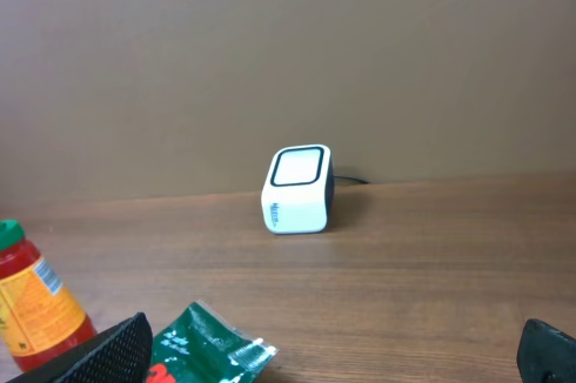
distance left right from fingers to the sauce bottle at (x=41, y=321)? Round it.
Left 24 cm.
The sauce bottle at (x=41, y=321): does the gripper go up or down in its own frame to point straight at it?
Down.
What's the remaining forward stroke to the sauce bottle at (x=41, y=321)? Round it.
17 cm.
